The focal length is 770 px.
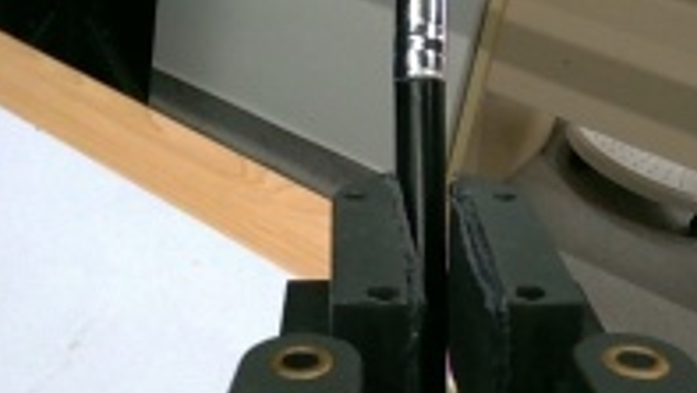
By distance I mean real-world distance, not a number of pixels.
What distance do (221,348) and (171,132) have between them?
0.224 meters

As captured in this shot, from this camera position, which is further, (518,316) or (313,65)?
(313,65)

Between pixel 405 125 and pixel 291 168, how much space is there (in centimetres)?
154.0

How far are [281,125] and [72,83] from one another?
119.9cm

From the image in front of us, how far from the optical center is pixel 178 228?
0.371m

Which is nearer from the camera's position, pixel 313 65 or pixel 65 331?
pixel 65 331

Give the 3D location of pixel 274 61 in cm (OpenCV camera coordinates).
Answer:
(-16.1, -29.2, 167.6)

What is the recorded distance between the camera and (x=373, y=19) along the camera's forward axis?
1.490 metres

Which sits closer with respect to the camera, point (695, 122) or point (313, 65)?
point (695, 122)

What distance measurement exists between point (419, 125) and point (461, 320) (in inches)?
0.90

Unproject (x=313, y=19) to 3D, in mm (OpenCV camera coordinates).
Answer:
(-72, -362, 1576)

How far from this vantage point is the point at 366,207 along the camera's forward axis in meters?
0.092

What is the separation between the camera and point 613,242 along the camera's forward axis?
1.678 meters

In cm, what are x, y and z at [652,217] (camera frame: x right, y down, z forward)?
(72.2, 5.0, 181.1)

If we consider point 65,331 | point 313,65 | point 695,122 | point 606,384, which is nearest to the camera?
point 606,384

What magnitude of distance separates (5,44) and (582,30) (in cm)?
98.1

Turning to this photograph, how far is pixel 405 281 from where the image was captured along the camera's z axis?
77mm

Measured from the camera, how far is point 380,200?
9.3 cm

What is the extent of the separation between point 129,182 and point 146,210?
0.095ft

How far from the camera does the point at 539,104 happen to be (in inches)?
55.05

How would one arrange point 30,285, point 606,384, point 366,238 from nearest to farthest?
point 606,384 → point 366,238 → point 30,285

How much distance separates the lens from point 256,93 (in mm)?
1740

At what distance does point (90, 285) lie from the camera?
1.065 ft
